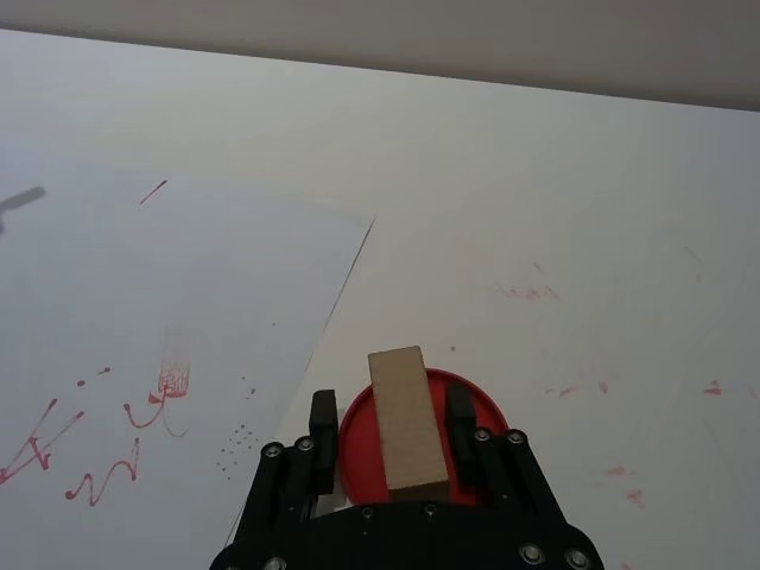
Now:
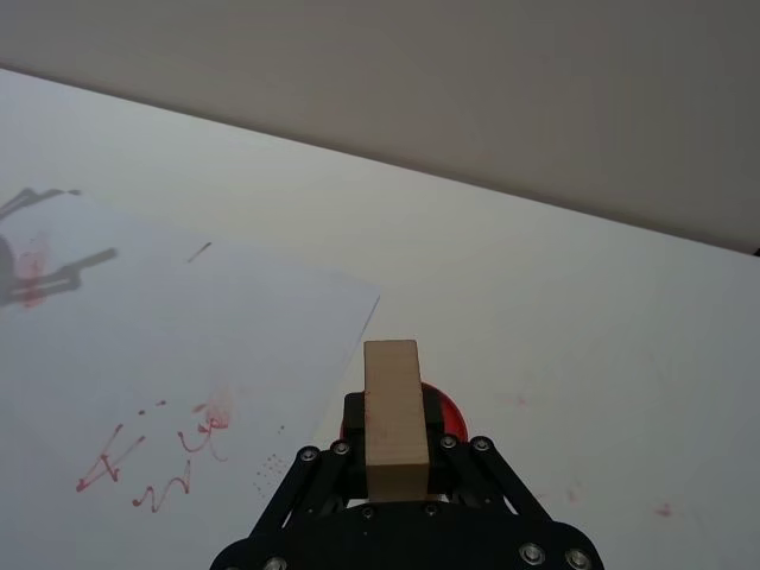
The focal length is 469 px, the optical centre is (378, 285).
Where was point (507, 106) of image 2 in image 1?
out of view
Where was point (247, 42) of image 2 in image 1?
out of view
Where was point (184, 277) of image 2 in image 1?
[131, 222]
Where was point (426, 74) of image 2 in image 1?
out of view
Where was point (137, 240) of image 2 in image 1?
[74, 184]
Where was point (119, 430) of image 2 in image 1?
[51, 406]
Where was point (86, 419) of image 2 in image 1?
[9, 396]
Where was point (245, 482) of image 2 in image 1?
[207, 461]
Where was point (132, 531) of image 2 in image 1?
[65, 531]
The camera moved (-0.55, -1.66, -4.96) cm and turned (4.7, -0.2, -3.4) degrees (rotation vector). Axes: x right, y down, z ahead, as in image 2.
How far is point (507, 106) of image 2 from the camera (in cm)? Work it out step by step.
In image 1: out of view, so can't triangulate
Estimated depth ≈ 33.8 cm
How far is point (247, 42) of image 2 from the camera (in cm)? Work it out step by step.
In image 1: out of view, so can't triangulate
Estimated depth ≈ 38.0 cm
